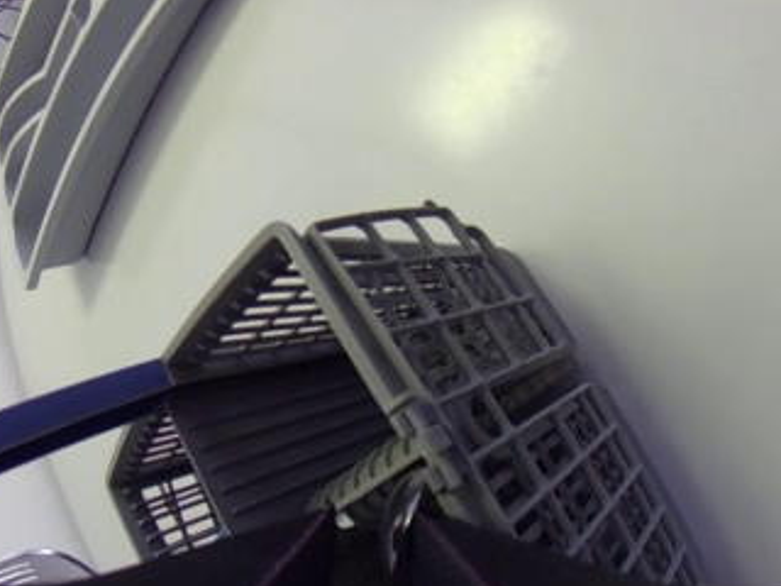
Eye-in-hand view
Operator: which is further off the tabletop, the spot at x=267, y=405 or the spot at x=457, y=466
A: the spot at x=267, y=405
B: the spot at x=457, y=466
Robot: B
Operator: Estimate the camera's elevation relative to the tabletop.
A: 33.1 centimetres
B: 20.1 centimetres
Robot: B
